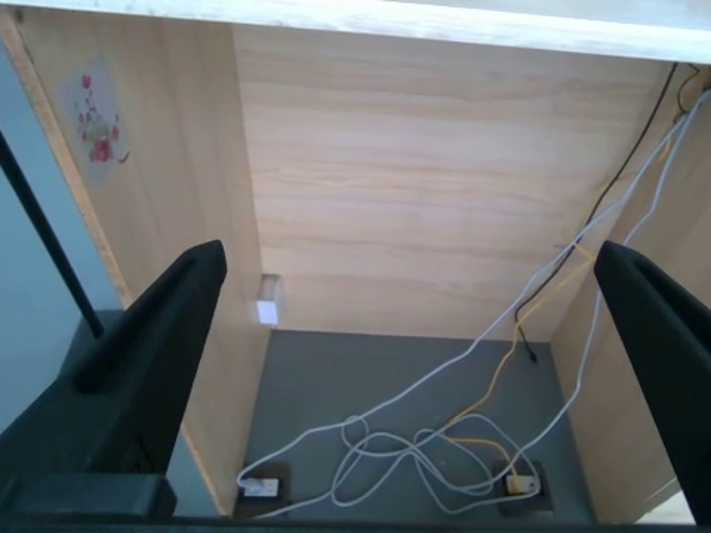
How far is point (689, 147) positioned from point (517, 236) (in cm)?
35.9

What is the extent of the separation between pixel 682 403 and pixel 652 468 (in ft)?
3.247

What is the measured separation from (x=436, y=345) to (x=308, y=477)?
462 millimetres

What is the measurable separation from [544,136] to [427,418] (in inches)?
26.99

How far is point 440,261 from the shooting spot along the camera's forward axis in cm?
113.3

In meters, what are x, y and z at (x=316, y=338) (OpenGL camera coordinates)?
(-0.101, -0.191, -1.308)

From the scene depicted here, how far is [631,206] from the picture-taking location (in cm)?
96.5

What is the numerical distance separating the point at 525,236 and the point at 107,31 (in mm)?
921

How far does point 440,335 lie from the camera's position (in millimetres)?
1327

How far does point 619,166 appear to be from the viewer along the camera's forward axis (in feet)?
3.078

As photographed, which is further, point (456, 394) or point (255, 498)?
point (456, 394)

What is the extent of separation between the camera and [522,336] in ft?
4.290

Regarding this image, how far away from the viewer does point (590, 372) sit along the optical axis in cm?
110.4

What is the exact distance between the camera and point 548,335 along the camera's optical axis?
129.8 cm

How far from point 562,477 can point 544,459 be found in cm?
5.1

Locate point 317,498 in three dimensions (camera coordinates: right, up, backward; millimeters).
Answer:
(-79, -496, -1052)

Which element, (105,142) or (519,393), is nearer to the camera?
(105,142)

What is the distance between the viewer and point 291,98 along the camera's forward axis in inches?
34.19

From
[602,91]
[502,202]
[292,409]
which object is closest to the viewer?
[602,91]

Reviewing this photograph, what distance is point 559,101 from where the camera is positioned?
2.796 feet

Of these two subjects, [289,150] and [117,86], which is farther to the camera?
[289,150]

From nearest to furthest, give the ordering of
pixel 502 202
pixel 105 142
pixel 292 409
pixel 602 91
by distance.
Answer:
pixel 105 142
pixel 602 91
pixel 502 202
pixel 292 409

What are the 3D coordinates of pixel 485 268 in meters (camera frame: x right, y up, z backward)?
(0.306, -0.006, -1.149)
